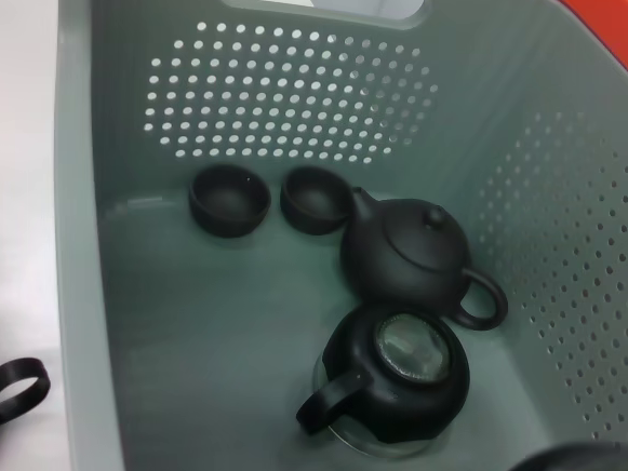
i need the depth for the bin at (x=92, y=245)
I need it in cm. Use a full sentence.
The camera is separated from the bin at (x=92, y=245) by 18.0 cm.
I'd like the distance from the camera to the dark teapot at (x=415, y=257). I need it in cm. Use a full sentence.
Along the camera's viewing axis, the dark teapot at (x=415, y=257) is 37.4 cm out.
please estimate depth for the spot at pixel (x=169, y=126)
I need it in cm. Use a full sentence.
The distance from the camera to the spot at pixel (x=169, y=126) is 37.1 cm.
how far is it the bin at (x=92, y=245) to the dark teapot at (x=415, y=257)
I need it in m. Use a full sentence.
The distance from the bin at (x=92, y=245) to the dark teapot at (x=415, y=257) is 0.227 m.
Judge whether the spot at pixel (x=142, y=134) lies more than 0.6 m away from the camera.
No.
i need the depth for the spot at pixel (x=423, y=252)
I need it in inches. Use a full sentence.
The camera is separated from the spot at pixel (x=423, y=252) by 14.8 in.
